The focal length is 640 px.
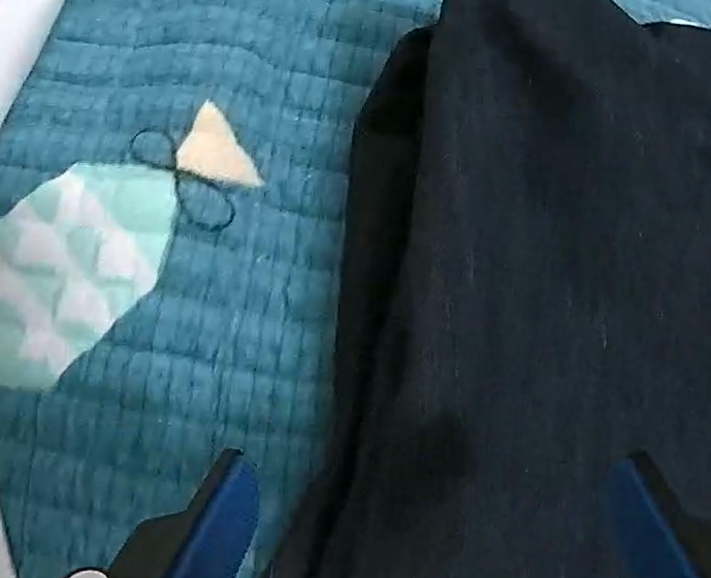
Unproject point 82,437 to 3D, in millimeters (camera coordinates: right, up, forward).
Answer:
(-88, -46, 186)

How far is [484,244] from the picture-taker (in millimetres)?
186

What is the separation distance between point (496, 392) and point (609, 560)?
65 millimetres

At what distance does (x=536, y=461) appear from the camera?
0.18m

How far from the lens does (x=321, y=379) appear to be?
201 mm

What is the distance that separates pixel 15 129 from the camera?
0.683 feet

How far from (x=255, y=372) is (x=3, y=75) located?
0.14 meters

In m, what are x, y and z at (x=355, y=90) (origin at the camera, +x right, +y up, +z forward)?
(-0.001, 0.074, 0.229)

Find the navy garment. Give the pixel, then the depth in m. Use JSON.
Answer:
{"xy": [640, 294], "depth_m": 0.191}

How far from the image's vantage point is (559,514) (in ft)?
0.57

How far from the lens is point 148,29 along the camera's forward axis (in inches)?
8.80

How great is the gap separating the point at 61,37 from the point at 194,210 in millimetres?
97

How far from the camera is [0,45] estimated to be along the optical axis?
0.20 m

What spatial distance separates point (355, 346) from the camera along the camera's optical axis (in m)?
0.20

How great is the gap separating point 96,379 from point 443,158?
0.13 metres
